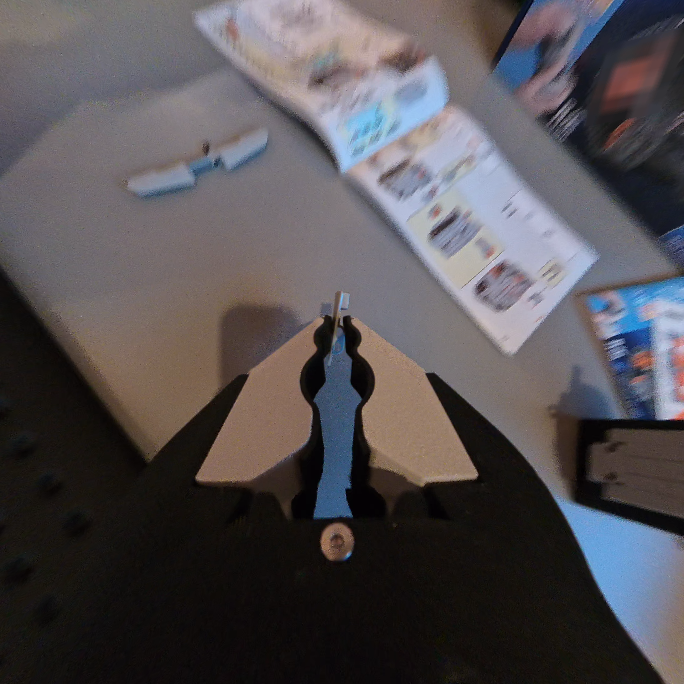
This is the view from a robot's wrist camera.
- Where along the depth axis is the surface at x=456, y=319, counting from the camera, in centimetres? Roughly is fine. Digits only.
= 21
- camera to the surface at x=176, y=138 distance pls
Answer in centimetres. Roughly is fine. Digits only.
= 21
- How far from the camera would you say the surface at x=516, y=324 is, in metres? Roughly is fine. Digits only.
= 0.21
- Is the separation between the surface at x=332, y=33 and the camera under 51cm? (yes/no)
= Yes
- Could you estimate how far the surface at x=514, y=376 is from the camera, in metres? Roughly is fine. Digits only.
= 0.21
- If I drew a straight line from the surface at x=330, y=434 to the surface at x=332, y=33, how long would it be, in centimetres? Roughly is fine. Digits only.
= 33
